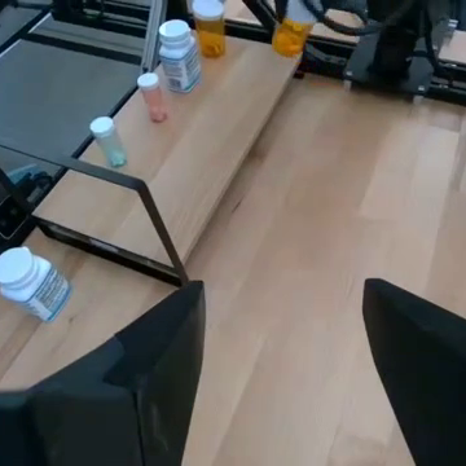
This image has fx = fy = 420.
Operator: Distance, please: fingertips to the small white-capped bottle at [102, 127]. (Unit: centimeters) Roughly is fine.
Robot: 43
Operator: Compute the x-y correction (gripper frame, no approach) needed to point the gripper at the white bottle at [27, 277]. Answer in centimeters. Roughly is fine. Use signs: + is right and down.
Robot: (-23, 13)
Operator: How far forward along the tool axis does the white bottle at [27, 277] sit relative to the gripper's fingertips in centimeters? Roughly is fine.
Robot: 27
